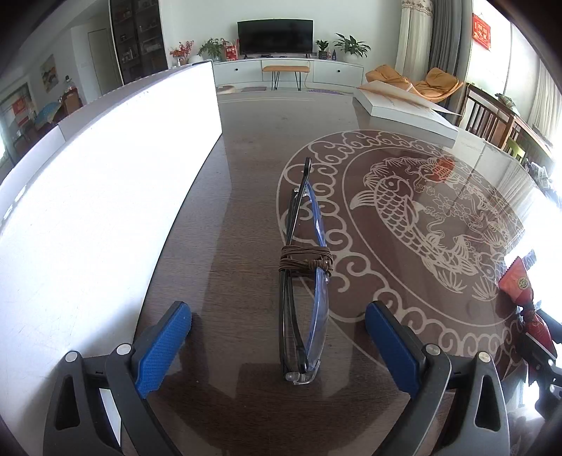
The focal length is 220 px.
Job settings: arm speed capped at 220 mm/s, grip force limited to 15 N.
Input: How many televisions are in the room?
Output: Just one
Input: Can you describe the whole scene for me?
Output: A gripper with blue-tipped fingers is held over a dark, glossy table decorated with a fish design, where a bundle of thin cable tied in the middle lies. A tall white box side rises on the left, and a red object is by the gripper at the right edge. Behind the table is a living room with a television on a white cabinet, plants, curtains and tan chairs.
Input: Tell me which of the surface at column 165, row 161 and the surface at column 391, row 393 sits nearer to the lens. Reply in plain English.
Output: I'd say the surface at column 391, row 393.
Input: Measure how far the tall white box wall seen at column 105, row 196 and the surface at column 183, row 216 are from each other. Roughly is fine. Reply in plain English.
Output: It's about 8 centimeters.
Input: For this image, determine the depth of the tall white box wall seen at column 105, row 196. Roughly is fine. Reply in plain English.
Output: 8 centimeters from the camera.
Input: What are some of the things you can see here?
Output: A tied cable bundle, gripper fingers, a white box, a television, plants and chairs
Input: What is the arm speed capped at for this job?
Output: The arm speed is capped at 220 mm/s.
